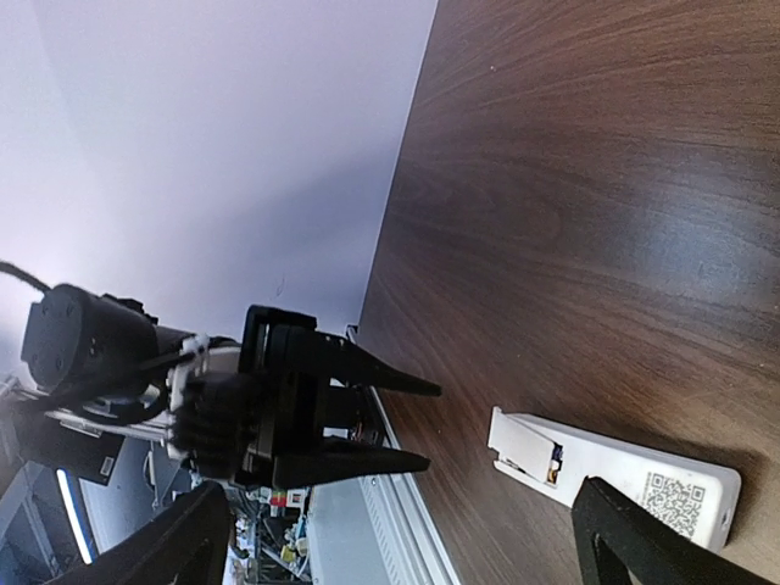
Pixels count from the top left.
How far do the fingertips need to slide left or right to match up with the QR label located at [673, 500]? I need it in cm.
right 10.2

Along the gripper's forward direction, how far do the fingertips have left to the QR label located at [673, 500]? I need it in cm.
1.3

